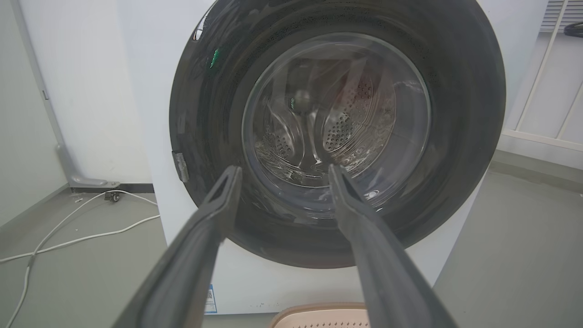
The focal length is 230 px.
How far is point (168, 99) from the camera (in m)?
0.319
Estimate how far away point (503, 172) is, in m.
1.328
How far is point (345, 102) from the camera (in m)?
0.386
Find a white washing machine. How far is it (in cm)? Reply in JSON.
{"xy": [403, 57], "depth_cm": 30.9}
